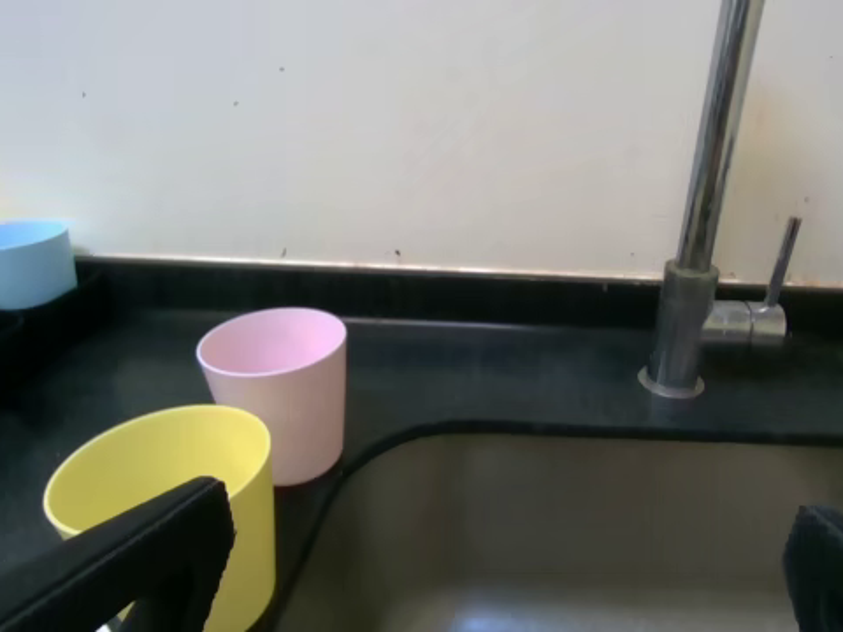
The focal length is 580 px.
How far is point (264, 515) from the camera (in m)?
0.234
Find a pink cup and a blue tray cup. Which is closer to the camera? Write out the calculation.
Pink cup: pixel (271, 353), depth ≈ 33.6 cm
Blue tray cup: pixel (9, 257), depth ≈ 41.8 cm
Compare the depths: 33.6 < 41.8
Closer to the camera: pink cup
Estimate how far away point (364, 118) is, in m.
0.448
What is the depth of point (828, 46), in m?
0.419
